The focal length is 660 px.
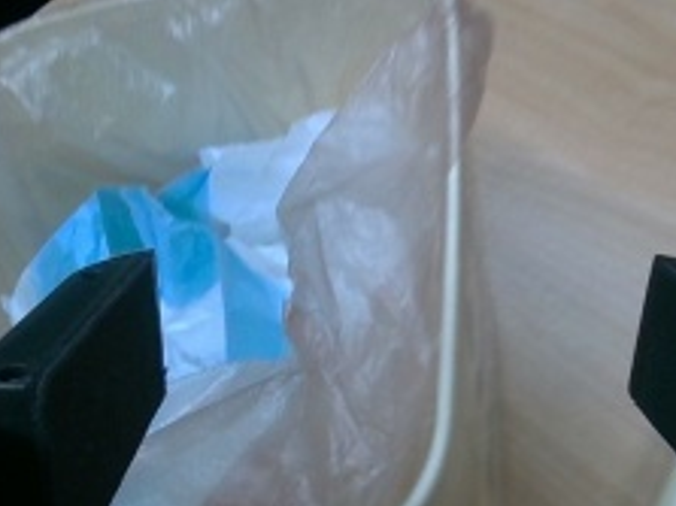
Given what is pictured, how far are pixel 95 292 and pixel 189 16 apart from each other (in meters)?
0.135

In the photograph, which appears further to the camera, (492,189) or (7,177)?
(492,189)

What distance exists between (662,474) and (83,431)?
0.203 meters

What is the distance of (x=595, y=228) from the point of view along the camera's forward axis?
0.891 feet

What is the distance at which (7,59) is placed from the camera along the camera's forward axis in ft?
0.674

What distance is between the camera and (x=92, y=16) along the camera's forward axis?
199mm

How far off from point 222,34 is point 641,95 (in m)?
0.201

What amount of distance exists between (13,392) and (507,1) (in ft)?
1.175

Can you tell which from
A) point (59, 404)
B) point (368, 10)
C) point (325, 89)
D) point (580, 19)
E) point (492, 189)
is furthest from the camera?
point (580, 19)

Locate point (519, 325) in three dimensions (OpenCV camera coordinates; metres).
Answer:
(0.071, 0.029, 0.258)

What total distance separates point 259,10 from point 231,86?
0.091 ft

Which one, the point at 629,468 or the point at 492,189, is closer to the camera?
the point at 629,468

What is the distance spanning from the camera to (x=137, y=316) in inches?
3.57

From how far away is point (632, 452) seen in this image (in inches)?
8.72

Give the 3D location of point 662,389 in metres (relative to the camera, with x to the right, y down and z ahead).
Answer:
(0.047, 0.020, 0.095)

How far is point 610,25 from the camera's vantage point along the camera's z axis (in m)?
0.331

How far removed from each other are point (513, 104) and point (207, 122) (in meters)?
0.166

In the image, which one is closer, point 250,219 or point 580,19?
point 250,219

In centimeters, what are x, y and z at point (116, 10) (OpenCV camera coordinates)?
(-6.6, -7.3, 19.7)

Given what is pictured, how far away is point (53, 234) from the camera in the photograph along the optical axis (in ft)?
0.726

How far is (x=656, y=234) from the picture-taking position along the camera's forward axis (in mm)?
262

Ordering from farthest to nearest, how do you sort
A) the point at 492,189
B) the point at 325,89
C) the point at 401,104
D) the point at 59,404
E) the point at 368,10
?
the point at 492,189
the point at 325,89
the point at 368,10
the point at 401,104
the point at 59,404

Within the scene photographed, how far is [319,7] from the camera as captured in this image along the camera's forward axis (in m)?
0.190
